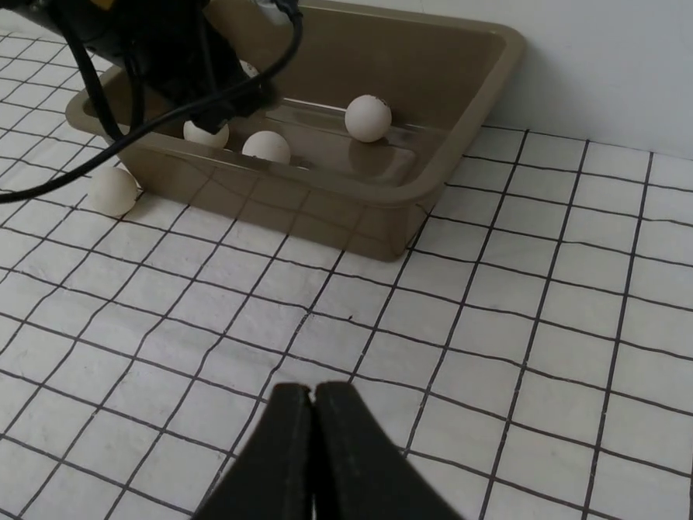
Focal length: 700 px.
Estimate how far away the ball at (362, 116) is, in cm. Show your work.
Actual span ~ 4.0 cm
Opposite edges: (346, 108), (387, 129)
Span in pixels = sqrt((387 - 346)**2 + (129 - 108)**2) = 46 px
Distance = focal length * actual span / span in pixels = 700 * 4.0 / 46 = 60.9 cm
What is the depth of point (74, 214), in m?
0.616
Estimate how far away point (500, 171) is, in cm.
58.3
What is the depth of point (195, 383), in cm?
46.7
